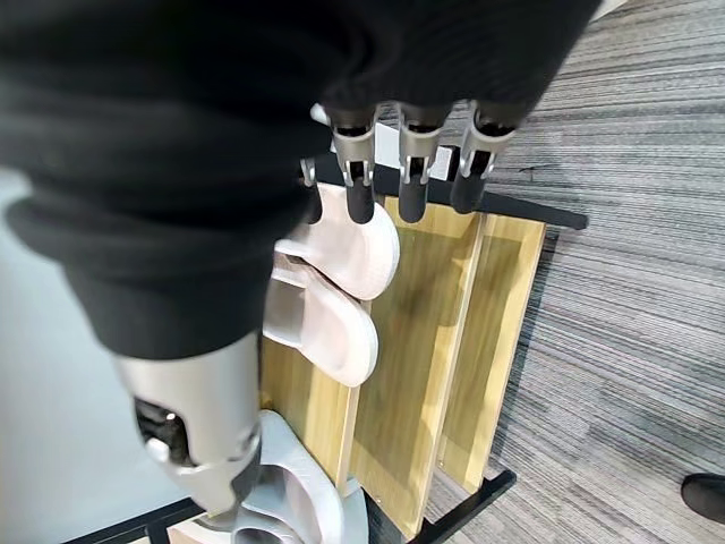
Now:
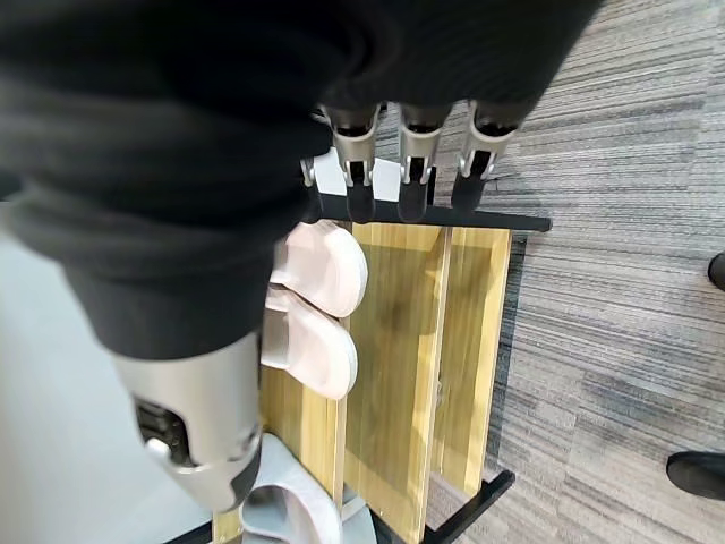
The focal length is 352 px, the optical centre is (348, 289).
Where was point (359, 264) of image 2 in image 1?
[392, 244]
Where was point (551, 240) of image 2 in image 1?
[585, 239]
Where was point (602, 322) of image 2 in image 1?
[630, 331]
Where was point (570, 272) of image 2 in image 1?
[602, 275]
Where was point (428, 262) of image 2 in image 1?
[457, 250]
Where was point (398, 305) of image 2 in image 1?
[418, 291]
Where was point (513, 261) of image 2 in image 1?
[542, 257]
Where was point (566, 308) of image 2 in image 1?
[593, 313]
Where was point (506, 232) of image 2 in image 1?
[540, 226]
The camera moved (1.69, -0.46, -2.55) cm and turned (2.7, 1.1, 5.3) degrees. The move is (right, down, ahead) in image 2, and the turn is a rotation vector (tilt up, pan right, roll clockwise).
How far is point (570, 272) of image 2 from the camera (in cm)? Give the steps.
Match in image 1: (602, 275)
Lens distortion: small
Without the rotation = (602, 275) rotated by (-2.7, -1.1, -5.3) degrees = (590, 269)
Shift in x = 590 - 570 = 20 px
Pixels from centre = 590 - 348 = 242 px
Depth = (focal length × move right - pixels from centre × move ahead) / shift = (352 × 1.69 - 242 × (-2.55)) / 20 = (594.88 - (-617.1)) / 20 = 1211.98 / 20 = 60.6 cm
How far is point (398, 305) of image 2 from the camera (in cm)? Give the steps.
Match in image 1: (418, 291)
Lens distortion: small
Without the rotation = (418, 291) rotated by (-2.7, -1.1, -5.3) degrees = (412, 301)
Shift in x = 412 - 398 = 14 px
Pixels from centre = 412 - 348 = 64 px
Depth = (focal length × move right - pixels from centre × move ahead) / shift = (352 × 1.69 - 64 × (-2.55)) / 14 = (594.88 - (-163.2)) / 14 = 758.08 / 14 = 54.1 cm
